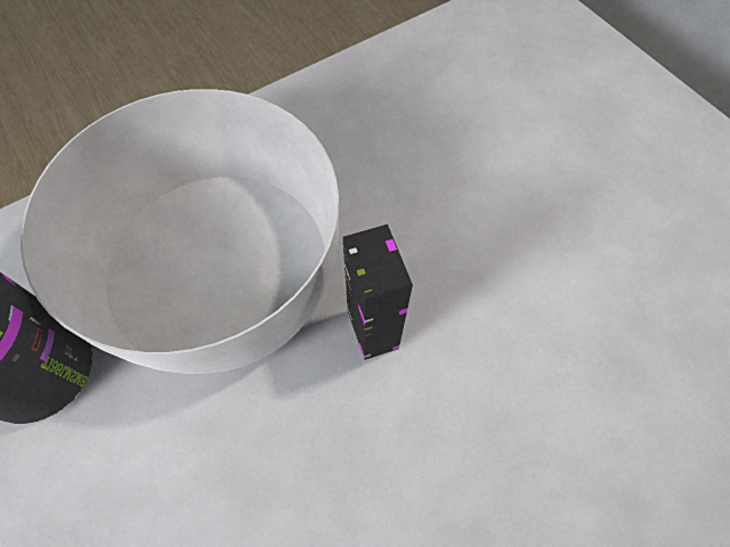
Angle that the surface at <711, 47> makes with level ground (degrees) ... 90
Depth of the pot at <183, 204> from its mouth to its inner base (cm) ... 8.2
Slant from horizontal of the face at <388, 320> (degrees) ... 90
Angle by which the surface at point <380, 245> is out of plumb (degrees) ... 90
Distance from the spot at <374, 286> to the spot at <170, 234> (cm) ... 20.9
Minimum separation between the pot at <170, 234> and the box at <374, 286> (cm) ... 1.0
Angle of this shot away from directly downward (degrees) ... 26
